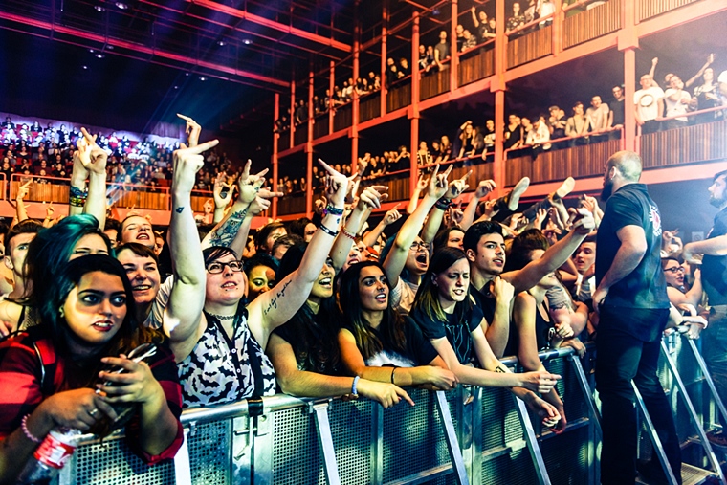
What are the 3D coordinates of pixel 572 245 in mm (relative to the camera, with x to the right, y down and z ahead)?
(1265, 17, 2977)

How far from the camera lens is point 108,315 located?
161cm

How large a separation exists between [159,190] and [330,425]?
19425 mm

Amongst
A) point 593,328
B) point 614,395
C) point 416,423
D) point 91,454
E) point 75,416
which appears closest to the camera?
point 75,416

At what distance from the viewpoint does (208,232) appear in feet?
12.4

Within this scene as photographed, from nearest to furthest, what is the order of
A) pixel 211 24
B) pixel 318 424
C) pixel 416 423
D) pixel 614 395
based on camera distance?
pixel 318 424
pixel 416 423
pixel 614 395
pixel 211 24

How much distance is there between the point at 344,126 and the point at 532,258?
15021 millimetres

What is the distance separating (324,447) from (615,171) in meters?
2.62

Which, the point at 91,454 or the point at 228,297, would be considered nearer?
the point at 91,454

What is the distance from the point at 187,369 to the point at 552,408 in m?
1.91

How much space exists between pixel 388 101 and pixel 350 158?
4384 mm

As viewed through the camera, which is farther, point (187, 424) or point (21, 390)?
point (187, 424)

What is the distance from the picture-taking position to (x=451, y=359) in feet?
8.72

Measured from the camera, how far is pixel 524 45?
12.0m

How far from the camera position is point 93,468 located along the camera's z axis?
158 centimetres

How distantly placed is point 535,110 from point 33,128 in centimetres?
1970

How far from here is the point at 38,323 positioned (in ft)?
5.52

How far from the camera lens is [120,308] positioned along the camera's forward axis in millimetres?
1654

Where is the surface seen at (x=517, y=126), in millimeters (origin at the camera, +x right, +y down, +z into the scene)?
(4041, -3027, 12859)

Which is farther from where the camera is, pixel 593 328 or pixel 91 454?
pixel 593 328

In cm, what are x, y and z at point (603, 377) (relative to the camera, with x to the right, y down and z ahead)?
(147, 83, 302)

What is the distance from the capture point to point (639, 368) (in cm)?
316

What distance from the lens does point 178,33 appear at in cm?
1802
